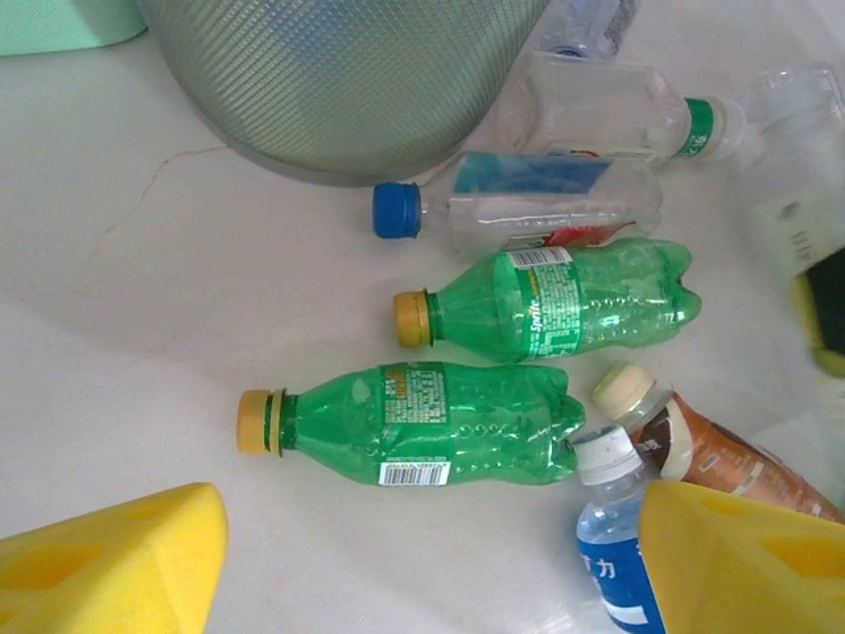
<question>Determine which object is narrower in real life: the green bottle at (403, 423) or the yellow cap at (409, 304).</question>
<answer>the yellow cap</answer>
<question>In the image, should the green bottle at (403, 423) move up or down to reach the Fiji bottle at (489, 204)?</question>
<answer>up</answer>
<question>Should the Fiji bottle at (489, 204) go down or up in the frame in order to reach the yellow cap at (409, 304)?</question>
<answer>down</answer>
